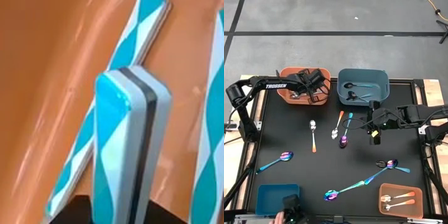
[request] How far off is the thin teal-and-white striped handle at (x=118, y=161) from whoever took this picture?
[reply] 7.5 cm
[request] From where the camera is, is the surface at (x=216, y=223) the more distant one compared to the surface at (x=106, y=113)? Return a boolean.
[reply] true
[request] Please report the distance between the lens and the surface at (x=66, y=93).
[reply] 17.3 cm
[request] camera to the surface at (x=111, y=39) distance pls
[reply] 16.8 cm
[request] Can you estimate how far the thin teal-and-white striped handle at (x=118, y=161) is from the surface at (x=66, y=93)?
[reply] 10.1 cm
